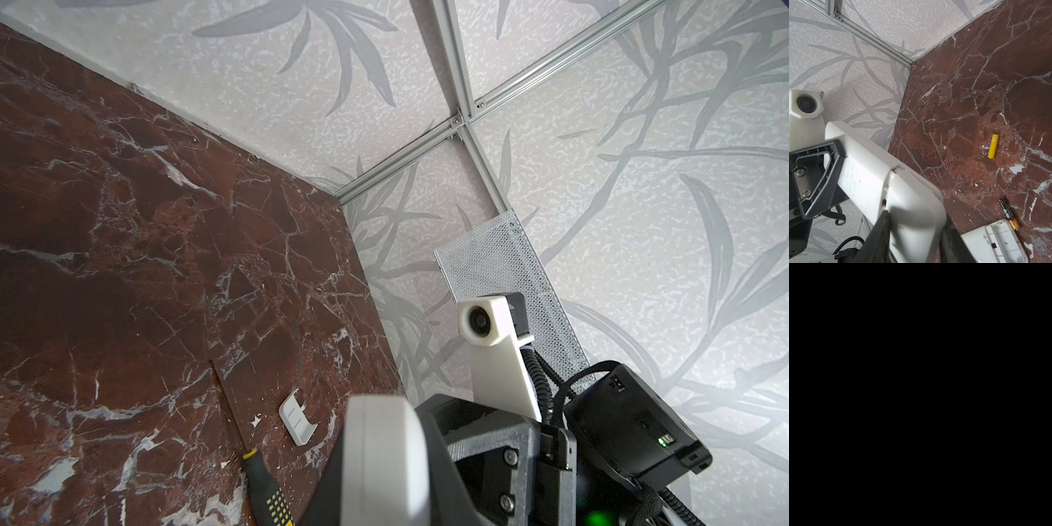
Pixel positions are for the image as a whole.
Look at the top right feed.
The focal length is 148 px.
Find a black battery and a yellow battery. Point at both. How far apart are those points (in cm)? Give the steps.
Black battery: pixel (1008, 213), depth ≈ 22.7 cm
Yellow battery: pixel (993, 145), depth ≈ 27.6 cm
Difference in the image plane ≈ 9.2 cm
Depth difference = 27.6 − 22.7 = 4.9 cm
Straight-line distance = √(difference in the image plane² + depth difference²) = √(9.2² + 4.9²) = 10.4 cm
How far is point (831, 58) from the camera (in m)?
0.645
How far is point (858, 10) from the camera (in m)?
0.583
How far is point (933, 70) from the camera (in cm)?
55.3
